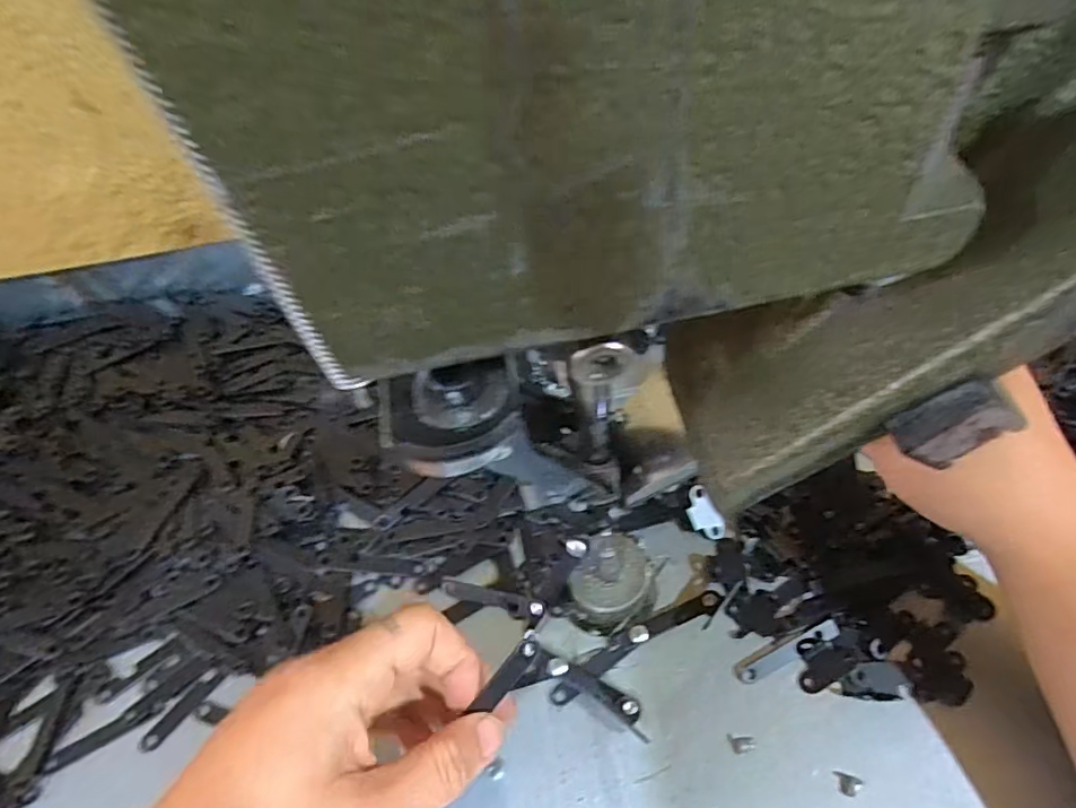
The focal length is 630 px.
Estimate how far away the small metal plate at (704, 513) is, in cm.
31.8
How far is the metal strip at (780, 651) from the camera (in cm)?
29.2
